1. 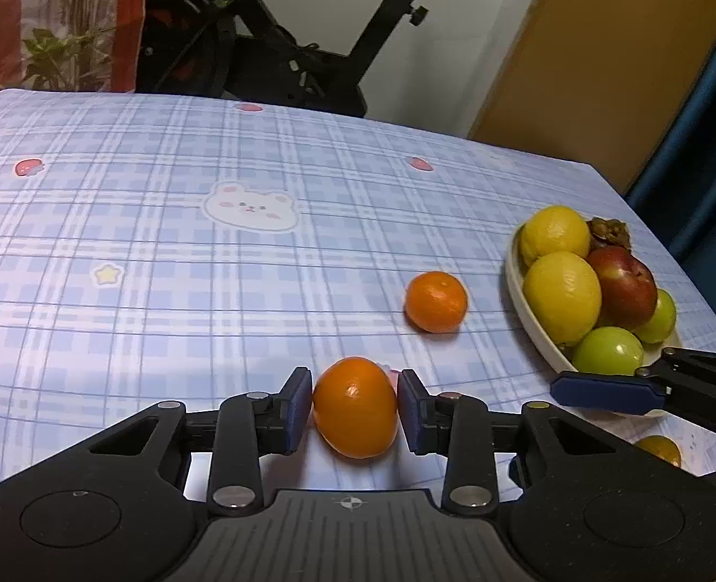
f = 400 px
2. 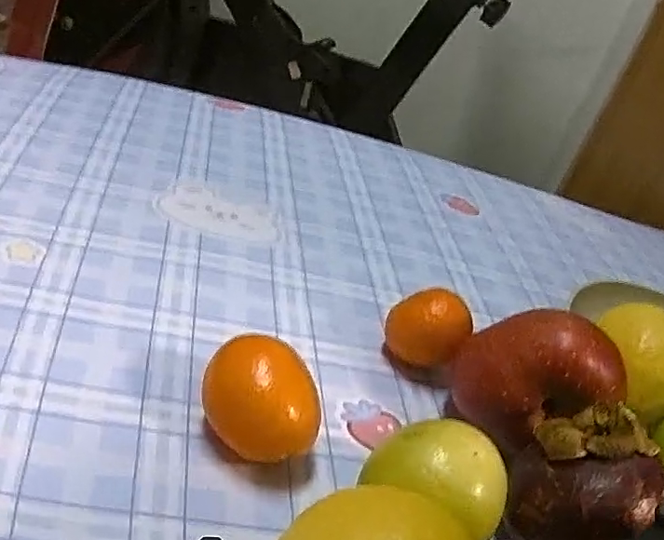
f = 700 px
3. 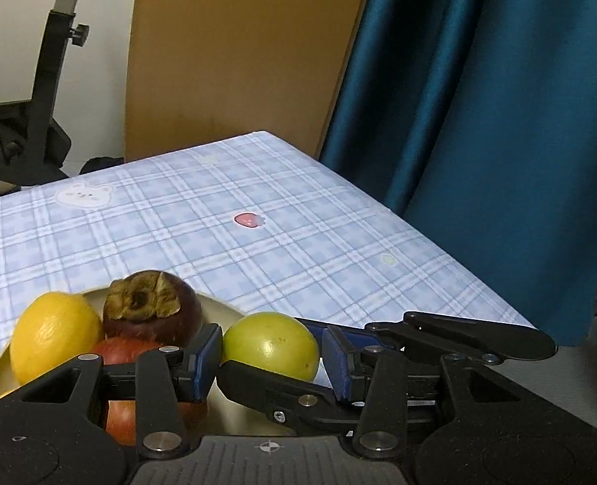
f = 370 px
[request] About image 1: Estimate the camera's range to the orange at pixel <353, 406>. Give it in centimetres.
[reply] Estimated at 14.1 cm.
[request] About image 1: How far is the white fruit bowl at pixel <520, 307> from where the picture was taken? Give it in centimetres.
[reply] The depth is 23.5 cm.
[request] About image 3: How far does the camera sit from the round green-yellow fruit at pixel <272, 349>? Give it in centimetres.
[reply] 14.0 cm from the camera.
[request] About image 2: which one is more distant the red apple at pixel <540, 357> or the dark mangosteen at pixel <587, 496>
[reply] the red apple
